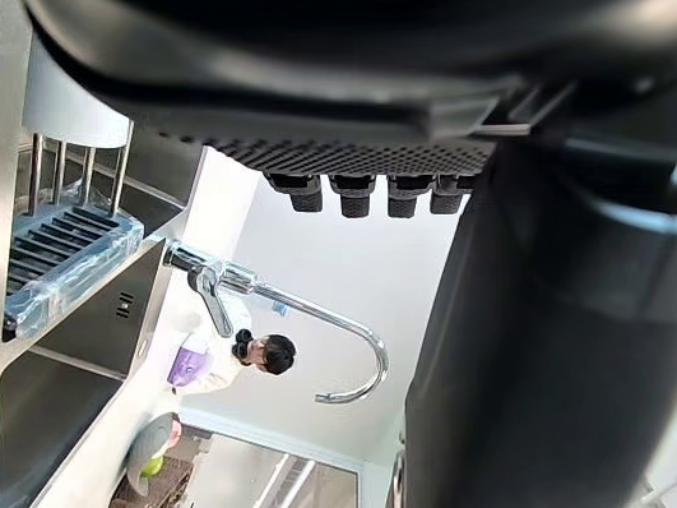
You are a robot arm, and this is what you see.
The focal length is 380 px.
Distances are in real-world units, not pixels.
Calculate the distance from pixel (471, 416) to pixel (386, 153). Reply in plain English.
4.5 centimetres or so.

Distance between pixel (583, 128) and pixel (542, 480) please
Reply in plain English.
It's about 4.6 centimetres.

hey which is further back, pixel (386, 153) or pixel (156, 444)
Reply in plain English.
Probably pixel (156, 444).

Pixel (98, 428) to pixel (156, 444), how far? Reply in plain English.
They're about 36.3 centimetres apart.

